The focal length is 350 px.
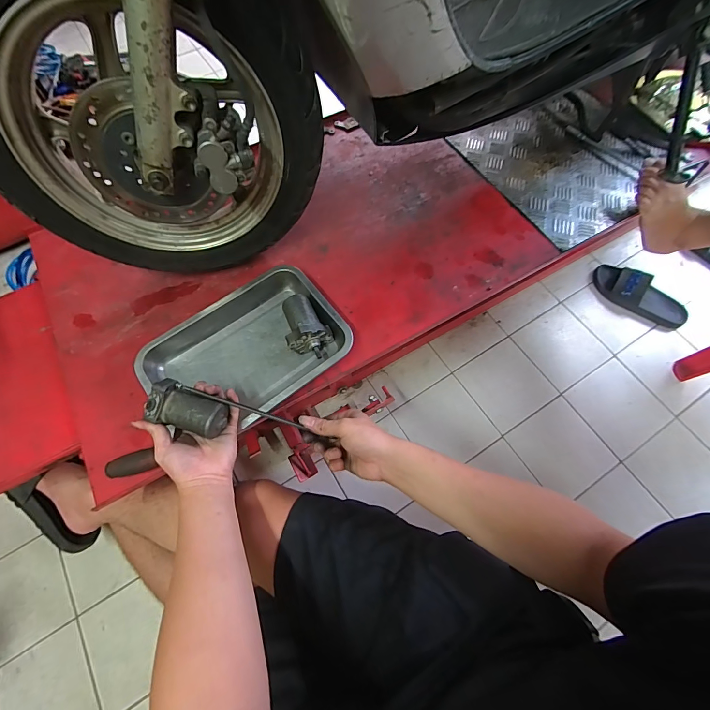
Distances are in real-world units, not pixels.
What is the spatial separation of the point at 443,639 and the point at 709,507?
0.79 m

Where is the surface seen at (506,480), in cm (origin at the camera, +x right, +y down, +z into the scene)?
(17.2, 14.3, 39.9)

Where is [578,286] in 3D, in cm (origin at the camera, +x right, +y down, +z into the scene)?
(61.1, -18.9, 96.3)

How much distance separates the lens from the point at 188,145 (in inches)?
16.25

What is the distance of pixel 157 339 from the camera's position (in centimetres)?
56.6

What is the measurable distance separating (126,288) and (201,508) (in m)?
0.46

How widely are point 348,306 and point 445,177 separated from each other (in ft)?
1.23

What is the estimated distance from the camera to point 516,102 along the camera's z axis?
0.50 m

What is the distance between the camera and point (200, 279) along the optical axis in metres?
0.67

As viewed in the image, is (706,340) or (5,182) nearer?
(5,182)

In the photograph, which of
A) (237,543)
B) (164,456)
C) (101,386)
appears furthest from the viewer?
(101,386)

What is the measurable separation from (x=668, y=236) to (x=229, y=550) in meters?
0.92

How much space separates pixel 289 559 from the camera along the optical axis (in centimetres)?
44.9

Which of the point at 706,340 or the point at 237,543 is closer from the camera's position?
the point at 237,543

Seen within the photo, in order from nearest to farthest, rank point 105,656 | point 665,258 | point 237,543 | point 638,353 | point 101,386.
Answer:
point 237,543 < point 101,386 < point 105,656 < point 638,353 < point 665,258

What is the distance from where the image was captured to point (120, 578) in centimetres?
77.4

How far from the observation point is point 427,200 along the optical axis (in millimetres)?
733

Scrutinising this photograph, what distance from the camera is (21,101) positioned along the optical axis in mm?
407

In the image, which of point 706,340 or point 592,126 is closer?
point 592,126

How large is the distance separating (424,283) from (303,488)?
1.731ft

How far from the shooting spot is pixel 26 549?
79.1cm

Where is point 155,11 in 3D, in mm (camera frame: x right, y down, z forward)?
(-181, -310, 318)

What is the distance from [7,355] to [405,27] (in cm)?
78.8
